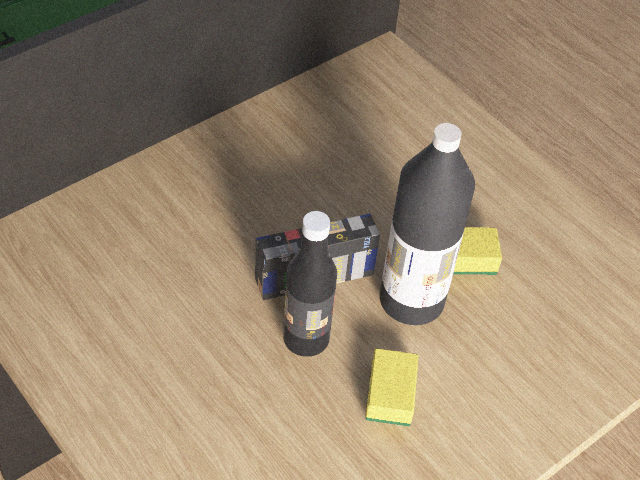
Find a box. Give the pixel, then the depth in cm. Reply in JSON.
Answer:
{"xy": [343, 246], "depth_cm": 135.2}

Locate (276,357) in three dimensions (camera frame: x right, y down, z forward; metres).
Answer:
(-0.055, 0.149, 1.333)

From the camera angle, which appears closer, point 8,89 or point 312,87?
point 8,89

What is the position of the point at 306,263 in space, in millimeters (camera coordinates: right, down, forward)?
(-16, 27, 1211)

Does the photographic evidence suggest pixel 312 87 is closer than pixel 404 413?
No

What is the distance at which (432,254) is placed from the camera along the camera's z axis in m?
1.261

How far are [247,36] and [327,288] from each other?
47.3 cm

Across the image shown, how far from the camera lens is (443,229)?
1.227 m

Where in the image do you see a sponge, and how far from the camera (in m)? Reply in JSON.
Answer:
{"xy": [392, 387], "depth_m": 1.276}

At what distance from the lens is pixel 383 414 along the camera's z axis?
4.155 feet

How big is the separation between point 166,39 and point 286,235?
323 mm

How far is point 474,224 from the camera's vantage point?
4.899 ft

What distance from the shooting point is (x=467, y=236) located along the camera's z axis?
143.0 cm

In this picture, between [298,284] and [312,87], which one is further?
[312,87]

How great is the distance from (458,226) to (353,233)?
168 millimetres

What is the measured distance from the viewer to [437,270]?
4.231 feet

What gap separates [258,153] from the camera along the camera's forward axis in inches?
61.26

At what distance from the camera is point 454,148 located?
3.825 feet

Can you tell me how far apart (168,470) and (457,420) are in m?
0.354
